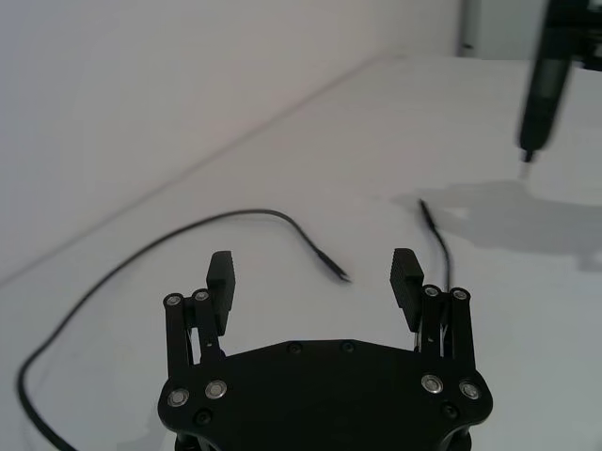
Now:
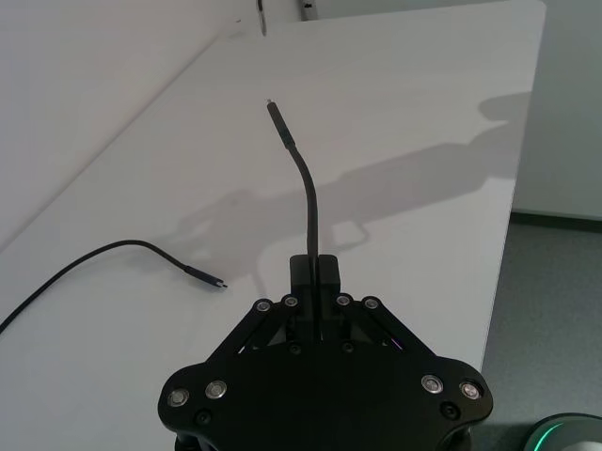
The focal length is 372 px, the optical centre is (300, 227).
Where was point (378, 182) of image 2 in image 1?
[532, 220]
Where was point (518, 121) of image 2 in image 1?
out of view
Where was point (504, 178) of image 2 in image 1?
out of view
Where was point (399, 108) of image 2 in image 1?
[565, 157]
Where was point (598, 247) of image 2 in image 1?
out of view
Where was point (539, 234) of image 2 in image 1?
out of view
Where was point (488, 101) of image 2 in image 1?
out of view
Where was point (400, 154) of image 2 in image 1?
[560, 200]
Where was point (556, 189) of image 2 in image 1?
out of view
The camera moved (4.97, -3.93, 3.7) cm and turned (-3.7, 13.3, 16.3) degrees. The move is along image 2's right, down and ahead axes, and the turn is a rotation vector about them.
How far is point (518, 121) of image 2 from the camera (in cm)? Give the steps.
Same point in image 1: out of view, so can't triangulate
Depth by eye ≈ 38.9 cm
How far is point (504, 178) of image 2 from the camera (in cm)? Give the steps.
Same point in image 1: out of view, so can't triangulate
Depth by eye ≈ 33.7 cm
